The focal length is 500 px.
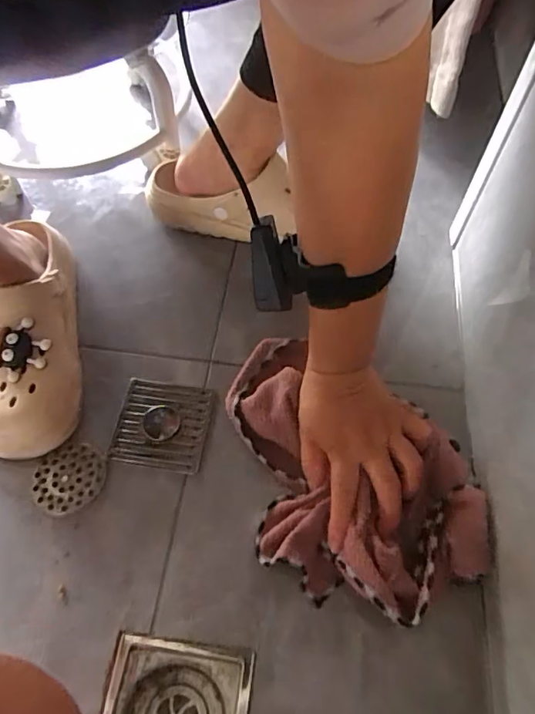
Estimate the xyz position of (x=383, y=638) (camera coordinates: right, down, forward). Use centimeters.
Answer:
(8.5, 20.5, 36.8)

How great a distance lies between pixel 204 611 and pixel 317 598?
0.085 m

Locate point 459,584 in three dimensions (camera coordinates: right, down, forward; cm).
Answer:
(14.5, 17.2, 38.1)

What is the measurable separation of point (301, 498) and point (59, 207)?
0.452 meters

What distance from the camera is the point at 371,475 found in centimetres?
38.8

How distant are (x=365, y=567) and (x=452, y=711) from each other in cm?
11.0

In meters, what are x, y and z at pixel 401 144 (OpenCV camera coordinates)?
(0.076, -0.121, 0.286)

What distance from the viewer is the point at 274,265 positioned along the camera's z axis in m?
0.377

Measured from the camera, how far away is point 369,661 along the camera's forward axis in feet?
1.187

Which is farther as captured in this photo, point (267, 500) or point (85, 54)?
point (85, 54)

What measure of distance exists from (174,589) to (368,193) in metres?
0.316

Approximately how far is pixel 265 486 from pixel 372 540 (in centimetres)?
9.6

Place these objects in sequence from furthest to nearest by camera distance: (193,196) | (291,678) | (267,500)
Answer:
1. (193,196)
2. (267,500)
3. (291,678)

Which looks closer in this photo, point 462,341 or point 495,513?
point 495,513

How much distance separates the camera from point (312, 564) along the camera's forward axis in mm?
381

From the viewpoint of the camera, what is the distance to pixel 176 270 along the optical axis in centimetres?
54.3

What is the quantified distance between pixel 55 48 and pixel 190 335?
0.277 metres

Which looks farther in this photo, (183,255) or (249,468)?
(183,255)

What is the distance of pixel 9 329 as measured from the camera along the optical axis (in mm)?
422

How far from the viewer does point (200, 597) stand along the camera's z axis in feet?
1.251

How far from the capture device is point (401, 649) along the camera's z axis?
36.3cm

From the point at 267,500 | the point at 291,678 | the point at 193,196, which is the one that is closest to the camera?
the point at 291,678

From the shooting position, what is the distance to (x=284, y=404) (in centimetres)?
43.2
